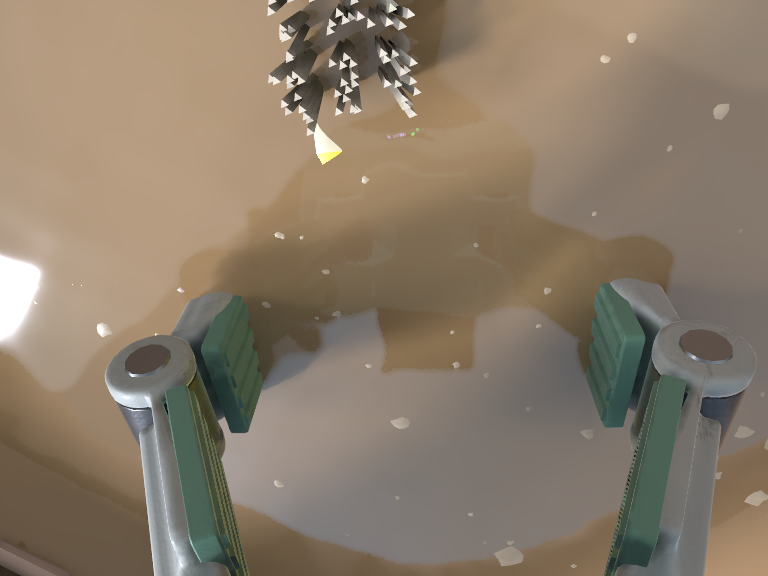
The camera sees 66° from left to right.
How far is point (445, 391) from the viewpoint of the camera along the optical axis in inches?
4.97

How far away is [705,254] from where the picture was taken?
10.7 centimetres

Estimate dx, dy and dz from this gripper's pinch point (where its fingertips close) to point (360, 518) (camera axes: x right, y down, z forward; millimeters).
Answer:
(-14, 59, 11)

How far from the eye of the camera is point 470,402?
0.417 feet

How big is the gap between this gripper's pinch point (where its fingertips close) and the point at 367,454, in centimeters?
4.2

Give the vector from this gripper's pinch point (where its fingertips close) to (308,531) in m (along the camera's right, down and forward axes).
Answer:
(-0.027, 0.064, 0.015)

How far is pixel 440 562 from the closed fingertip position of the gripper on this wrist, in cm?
7.6

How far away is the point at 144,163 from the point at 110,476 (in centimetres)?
8.3

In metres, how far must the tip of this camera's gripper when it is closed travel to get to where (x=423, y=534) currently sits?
0.07

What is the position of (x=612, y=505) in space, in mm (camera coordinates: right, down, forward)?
(54, 52, 140)

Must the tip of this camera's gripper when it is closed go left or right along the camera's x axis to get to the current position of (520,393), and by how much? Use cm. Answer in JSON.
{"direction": "right", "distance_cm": 2.1}

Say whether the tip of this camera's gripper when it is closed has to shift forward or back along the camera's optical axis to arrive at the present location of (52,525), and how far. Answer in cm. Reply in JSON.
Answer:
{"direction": "forward", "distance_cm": 1.9}

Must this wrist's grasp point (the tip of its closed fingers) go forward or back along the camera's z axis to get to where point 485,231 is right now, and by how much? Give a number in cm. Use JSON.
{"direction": "back", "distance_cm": 2.9}

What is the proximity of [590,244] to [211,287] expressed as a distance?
7.3 cm

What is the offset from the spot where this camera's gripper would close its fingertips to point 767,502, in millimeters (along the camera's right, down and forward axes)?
(81, 51, 0)

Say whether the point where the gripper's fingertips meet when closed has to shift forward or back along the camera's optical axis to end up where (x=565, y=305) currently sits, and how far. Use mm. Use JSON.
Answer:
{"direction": "back", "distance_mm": 22}

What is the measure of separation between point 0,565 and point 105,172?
0.397ft

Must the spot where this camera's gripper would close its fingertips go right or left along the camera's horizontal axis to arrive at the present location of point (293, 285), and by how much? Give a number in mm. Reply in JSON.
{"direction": "left", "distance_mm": 26}

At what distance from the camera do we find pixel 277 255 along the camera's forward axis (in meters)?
0.11

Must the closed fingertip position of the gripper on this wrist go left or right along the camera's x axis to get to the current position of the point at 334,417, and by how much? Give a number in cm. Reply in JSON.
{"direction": "left", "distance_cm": 1.9}
